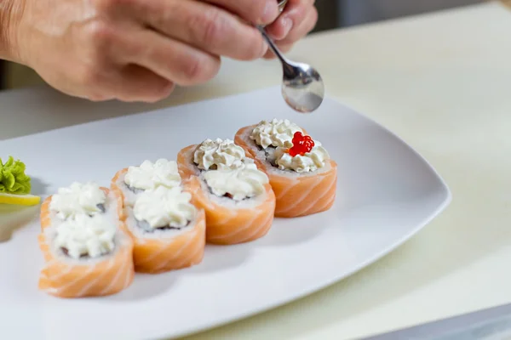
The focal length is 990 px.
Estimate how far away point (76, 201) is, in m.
0.49
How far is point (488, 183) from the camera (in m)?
0.56
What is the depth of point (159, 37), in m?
0.47
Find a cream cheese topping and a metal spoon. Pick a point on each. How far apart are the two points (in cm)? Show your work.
Cream cheese topping: at (238, 181), depth ≈ 50.9 cm
Metal spoon: at (298, 82), depth ≈ 52.3 cm
Difference across the image ≈ 6.1 cm
Depth difference = 52.3 - 50.9 = 1.4 cm
Straight-line distance = sqrt(difference across the image^2 + depth difference^2) = sqrt(6.1^2 + 1.4^2) = 6.3 cm
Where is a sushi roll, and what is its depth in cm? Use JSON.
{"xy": [159, 217], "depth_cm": 48.3}
